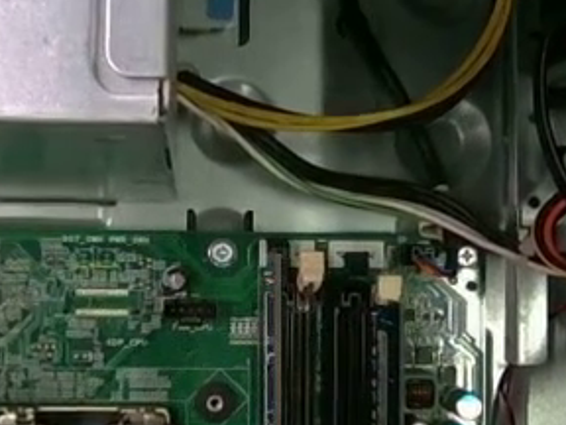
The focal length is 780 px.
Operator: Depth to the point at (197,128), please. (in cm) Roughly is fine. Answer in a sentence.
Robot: The depth is 24 cm.
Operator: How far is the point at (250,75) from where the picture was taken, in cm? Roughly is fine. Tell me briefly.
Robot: 24 cm from the camera.
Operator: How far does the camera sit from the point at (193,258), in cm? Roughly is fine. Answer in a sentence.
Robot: It's about 23 cm away.
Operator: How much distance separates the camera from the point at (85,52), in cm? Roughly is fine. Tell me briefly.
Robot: 8 cm from the camera.
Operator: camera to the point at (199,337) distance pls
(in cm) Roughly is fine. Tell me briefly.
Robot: 22 cm from the camera.
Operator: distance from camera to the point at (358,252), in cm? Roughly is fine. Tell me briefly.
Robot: 22 cm.
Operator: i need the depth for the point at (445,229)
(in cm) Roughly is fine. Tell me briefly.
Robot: Looks like 23 cm.
